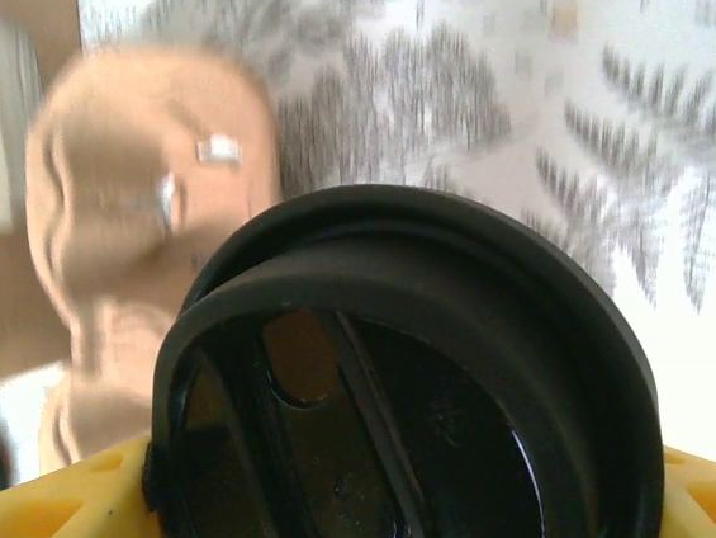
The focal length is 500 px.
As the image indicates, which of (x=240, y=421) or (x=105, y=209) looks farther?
(x=105, y=209)

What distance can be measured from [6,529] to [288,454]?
0.130 ft

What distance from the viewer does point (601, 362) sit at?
6.8 centimetres

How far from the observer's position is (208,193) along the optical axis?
8.42 inches

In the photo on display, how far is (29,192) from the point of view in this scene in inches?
7.38

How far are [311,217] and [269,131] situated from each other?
0.084m

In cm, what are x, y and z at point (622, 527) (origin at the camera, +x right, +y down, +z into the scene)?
(3.8, 3.7, 6.7)

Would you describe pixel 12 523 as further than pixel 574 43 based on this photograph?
No

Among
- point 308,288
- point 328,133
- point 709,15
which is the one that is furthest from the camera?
point 328,133

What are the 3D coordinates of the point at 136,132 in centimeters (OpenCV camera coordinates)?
(-8.8, -5.4, 20.0)

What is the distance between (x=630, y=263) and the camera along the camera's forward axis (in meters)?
0.165

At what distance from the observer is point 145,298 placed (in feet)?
0.641

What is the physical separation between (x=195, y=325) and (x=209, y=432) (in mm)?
20

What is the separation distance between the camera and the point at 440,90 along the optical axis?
18.0 cm

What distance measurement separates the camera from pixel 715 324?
15.8 centimetres

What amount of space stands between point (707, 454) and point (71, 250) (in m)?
0.244

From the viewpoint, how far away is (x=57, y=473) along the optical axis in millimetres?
78

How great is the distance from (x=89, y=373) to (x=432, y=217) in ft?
0.582

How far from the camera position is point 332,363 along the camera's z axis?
7.4cm

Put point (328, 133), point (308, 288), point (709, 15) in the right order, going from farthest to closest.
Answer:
point (328, 133) > point (709, 15) > point (308, 288)

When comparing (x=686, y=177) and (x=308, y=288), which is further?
(x=686, y=177)

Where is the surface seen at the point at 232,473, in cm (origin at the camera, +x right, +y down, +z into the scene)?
(-2.1, 3.5, 8.4)

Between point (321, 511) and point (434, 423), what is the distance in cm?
2.8
